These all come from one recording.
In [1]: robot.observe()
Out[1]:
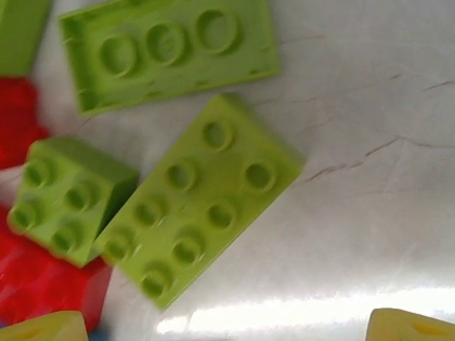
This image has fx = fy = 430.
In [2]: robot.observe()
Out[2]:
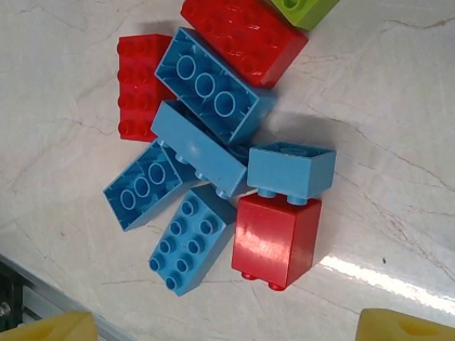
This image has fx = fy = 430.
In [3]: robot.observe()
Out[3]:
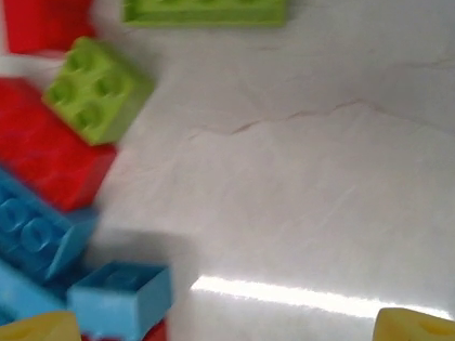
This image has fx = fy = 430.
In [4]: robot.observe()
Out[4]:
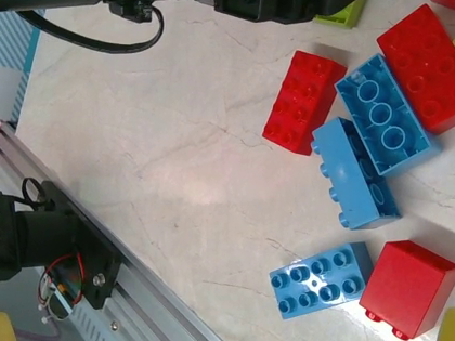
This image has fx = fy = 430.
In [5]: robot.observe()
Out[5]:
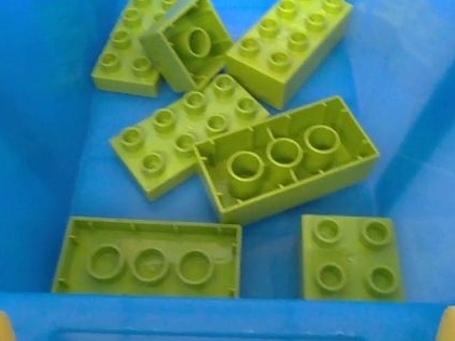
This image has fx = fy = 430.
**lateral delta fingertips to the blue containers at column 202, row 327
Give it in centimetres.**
left 0.5

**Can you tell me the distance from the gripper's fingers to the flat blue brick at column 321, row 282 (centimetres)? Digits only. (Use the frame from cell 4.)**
18.0

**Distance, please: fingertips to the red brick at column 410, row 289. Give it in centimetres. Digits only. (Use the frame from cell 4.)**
15.4

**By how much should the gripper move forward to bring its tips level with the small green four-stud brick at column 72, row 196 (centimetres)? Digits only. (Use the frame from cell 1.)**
4.7

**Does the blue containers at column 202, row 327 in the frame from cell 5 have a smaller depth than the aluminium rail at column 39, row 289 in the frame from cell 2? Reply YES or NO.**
YES.

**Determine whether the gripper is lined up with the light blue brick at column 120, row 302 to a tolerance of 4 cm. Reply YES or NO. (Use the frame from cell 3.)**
NO.

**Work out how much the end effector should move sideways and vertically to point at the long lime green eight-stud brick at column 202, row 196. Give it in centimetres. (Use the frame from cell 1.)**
left 0.6, up 1.2

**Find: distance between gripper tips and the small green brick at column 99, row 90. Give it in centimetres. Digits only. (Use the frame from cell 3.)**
11.1

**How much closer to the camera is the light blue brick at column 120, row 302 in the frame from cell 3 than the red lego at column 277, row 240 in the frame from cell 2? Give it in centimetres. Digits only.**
3.6

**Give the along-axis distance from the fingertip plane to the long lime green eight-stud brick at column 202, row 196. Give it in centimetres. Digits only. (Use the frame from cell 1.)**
4.0

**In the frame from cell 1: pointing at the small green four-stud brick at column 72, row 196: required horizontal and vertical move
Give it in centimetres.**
left 4.7, up 0.7

